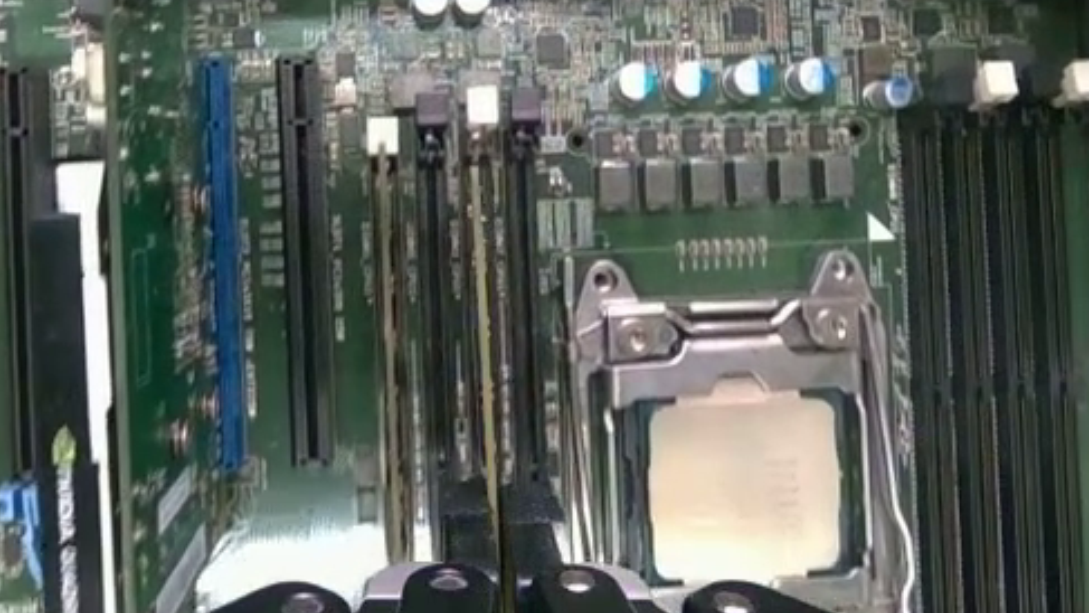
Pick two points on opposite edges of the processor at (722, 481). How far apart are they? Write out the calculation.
True size ~ 4.3 cm
Edge pixels: (649, 481), (839, 481)
Apparent size = 839 - 649 = 190 px
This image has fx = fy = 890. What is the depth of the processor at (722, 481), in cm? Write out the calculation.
Distance = focal length * true size / apparent size = 890 * 4.3 / 190 = 20.1 cm
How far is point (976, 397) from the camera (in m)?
0.20
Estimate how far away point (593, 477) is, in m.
0.20
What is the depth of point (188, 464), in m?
0.16
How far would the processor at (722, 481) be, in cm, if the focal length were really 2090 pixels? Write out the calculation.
Distance = focal length * true size / apparent size = 2090 * 4.3 / 190 = 47.3 cm
